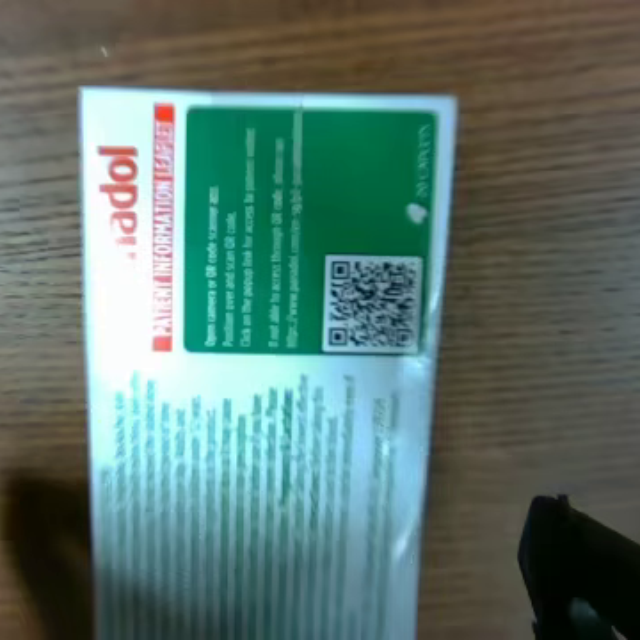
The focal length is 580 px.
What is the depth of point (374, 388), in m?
0.08
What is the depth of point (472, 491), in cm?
11.5
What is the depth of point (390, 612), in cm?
8.9
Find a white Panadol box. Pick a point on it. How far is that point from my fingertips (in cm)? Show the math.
Where the fingertips would meet: pixel (241, 526), depth ≈ 9.5 cm
White Panadol box: pixel (265, 196), depth ≈ 8.0 cm
Forward = object depth − fingertip depth = 8.0 − 9.5 = -1.5 cm
Right of the fingertips ≈ 0.4 cm
Down from the fingertips ≈ -5.1 cm
Distance = √(forward² + right² + down²) = √((-1.5)² + 0.4² + (-5.1)²) = 5.3 cm
